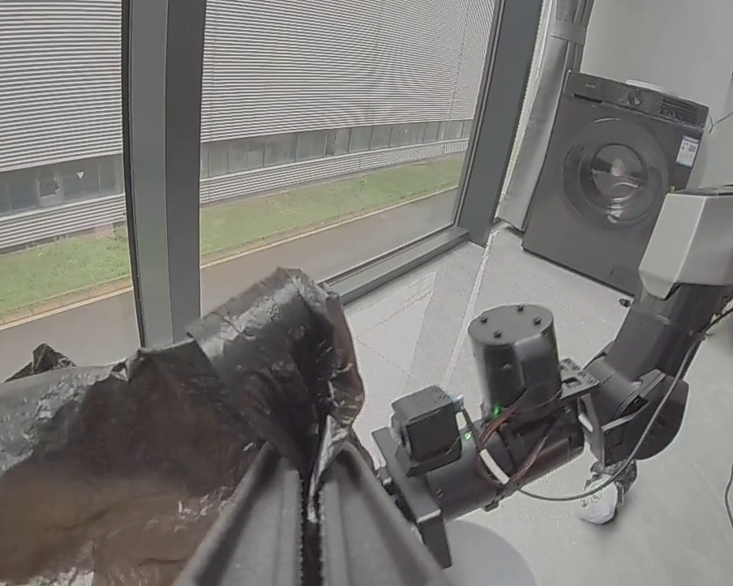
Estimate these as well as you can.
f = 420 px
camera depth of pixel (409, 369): 117 centimetres
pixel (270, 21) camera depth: 71 centimetres
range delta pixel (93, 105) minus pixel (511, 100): -105 centimetres
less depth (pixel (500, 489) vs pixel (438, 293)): pixel (500, 489)
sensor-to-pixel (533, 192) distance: 198 centimetres
